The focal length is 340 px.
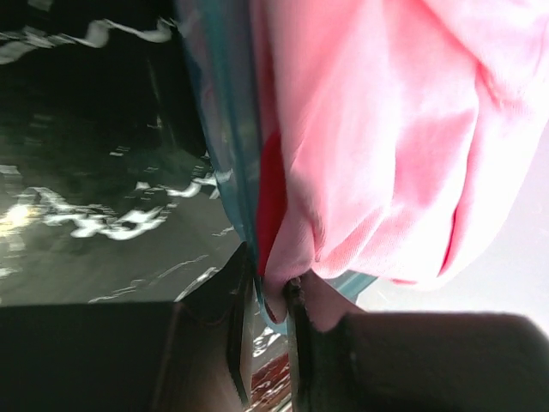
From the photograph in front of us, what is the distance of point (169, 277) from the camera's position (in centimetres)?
21.1

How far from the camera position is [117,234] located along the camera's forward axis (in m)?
0.165

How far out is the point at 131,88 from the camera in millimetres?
131

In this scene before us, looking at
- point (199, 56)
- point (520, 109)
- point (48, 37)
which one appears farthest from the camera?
point (520, 109)

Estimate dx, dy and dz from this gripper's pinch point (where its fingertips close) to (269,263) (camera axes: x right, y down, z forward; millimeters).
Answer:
(0, -1, -36)

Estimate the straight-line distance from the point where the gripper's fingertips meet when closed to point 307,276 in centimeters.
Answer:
4.7

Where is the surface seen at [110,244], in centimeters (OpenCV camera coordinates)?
(-8.2, 1.7, 16.6)

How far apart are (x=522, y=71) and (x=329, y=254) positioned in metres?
0.137

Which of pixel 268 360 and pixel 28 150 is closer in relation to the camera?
pixel 28 150

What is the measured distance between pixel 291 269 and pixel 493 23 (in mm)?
150

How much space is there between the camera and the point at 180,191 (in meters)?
0.177

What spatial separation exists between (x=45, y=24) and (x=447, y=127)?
0.571ft

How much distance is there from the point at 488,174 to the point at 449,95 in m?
0.051

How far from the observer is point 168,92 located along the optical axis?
141mm

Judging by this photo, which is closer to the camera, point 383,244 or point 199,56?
point 199,56

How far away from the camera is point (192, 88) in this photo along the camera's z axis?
14.1 centimetres

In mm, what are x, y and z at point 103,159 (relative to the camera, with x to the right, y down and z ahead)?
(-72, -21, 139)

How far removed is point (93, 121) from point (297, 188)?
84 mm

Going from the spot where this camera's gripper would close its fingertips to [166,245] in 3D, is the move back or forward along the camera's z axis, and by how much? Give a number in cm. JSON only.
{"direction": "forward", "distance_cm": 4.4}

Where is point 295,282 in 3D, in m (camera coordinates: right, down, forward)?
(0.006, 0.023, 0.107)

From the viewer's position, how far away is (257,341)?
37.5 centimetres

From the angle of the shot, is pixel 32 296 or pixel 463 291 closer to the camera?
pixel 32 296

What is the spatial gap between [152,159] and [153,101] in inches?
1.08

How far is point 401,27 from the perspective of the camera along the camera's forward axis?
148 millimetres

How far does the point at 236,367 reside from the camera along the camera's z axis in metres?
0.093

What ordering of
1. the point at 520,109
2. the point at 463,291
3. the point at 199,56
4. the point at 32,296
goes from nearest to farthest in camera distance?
the point at 199,56 < the point at 32,296 < the point at 520,109 < the point at 463,291

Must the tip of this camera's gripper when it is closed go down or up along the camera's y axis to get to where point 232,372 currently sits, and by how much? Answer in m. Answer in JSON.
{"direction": "down", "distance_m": 0.022}
